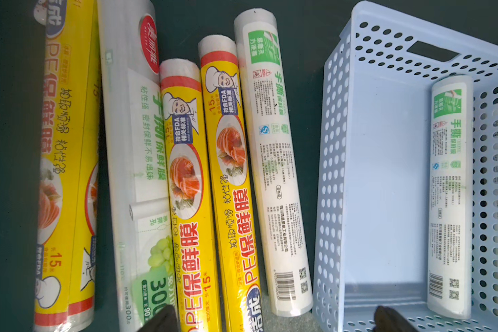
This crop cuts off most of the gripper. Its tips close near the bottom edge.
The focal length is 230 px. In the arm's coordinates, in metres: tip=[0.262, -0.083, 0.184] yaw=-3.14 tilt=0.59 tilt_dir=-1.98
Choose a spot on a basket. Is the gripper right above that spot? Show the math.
Basket: pixel (394, 53)
Spot straight below the gripper: (244, 255)
Error right in the image ~ 0.178 m
Error up in the image ~ 0.220 m
Image right, in the arm's axes = (cos(yaw), sin(yaw)) = (cos(-3.14), sin(-3.14)) = (-1.000, -0.002)
Image up, in the arm's axes = (-sin(yaw), cos(yaw)) = (0.002, -1.000)
Move = error right * image right + error up * image up = 0.178 * (-1.000, -0.002) + 0.220 * (0.002, -1.000) = (-0.178, -0.220) m
New position = tip + move = (0.262, -0.083) + (-0.178, -0.220) = (0.084, -0.303) m
Length of the move = sqrt((-0.178)**2 + (-0.220)**2) = 0.283 m
Lined up (within 0.02 m)? 0.283 >= 0.02, so no
